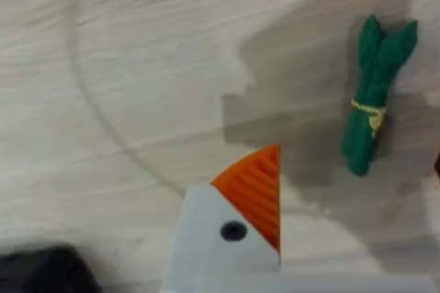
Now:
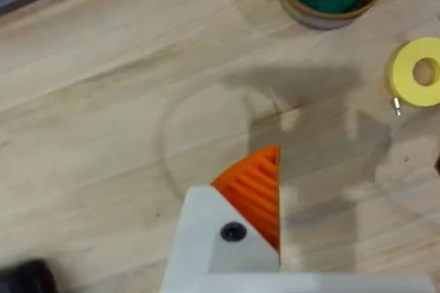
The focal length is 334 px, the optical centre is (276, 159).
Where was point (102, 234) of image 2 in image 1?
[162, 216]
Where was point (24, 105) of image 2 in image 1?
out of view
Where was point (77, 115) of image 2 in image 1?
out of view
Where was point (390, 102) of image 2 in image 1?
out of view
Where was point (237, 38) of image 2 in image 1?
out of view
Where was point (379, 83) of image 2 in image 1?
out of view
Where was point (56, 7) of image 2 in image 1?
out of view
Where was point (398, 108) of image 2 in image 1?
out of view
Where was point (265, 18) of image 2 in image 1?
out of view
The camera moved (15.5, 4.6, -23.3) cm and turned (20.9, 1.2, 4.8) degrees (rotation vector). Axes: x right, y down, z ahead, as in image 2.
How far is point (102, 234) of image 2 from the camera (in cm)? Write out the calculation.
In image 1: (162, 216)
Lens distortion: small
With the camera's turn undone = (162, 216) rotated by (-20.9, -1.2, -4.8) degrees = (148, 369)
Parallax in y = 369 - 234 = 135 px
Pixels from centre = 369 - 159 = 210 px
Depth = (focal length * move down - pixels from centre * move ahead) / parallax = (334 * 4.6 - 210 * (-23.3)) / 135 = (1536.4 - (-4893)) / 135 = 6429.4 / 135 = 47.6 cm
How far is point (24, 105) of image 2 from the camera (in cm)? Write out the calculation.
In image 1: out of view, so can't triangulate
Depth by eye: about 47.5 cm
